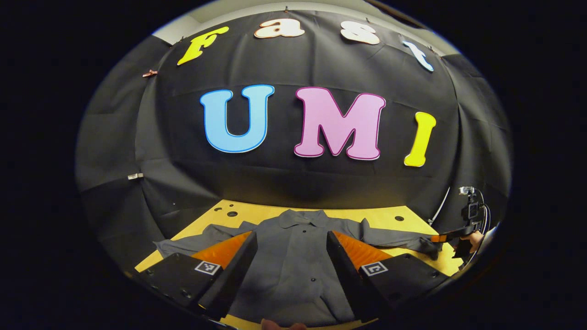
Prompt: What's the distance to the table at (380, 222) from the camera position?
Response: ~556mm

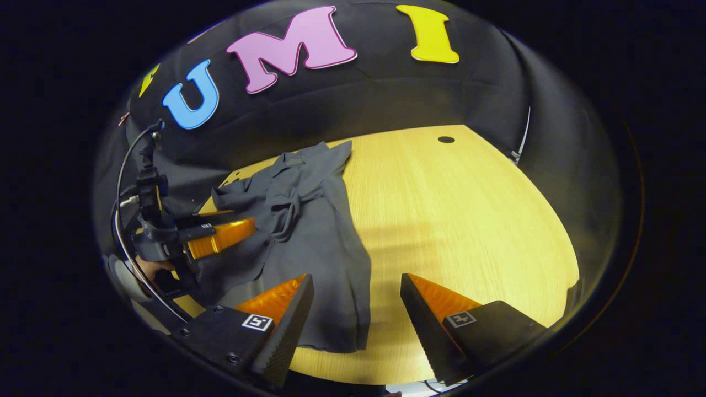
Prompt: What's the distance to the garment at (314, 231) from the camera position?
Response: ~324mm

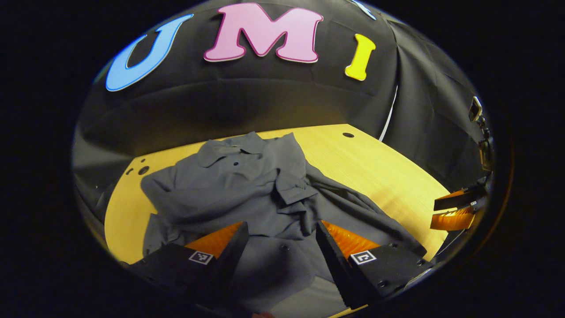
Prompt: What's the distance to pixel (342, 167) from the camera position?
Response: ~357mm

